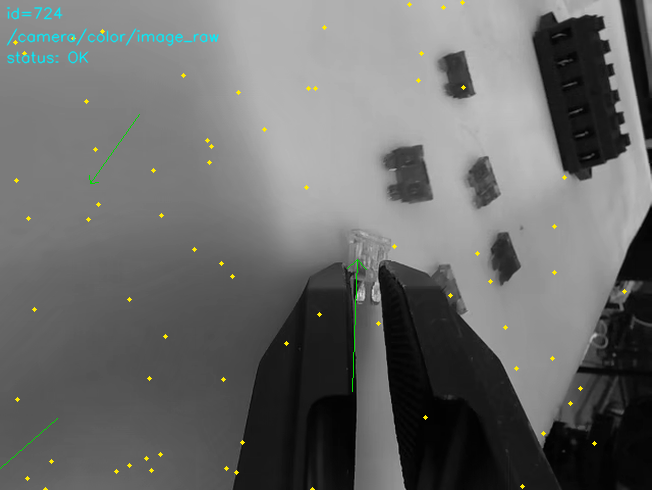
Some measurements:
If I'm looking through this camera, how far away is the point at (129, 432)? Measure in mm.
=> Around 68 millimeters.
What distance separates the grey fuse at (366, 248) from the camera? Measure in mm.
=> Around 106 millimeters.
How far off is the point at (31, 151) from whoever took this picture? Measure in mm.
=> Around 64 millimeters.
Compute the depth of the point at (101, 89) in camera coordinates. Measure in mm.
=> Around 73 millimeters.
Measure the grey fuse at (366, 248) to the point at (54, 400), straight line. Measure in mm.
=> Around 73 millimeters.
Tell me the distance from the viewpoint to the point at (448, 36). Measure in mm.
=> Around 176 millimeters.
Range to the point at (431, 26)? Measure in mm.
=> Around 166 millimeters.
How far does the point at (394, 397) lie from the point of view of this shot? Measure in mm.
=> Around 76 millimeters.
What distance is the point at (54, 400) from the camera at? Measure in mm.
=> Around 62 millimeters.
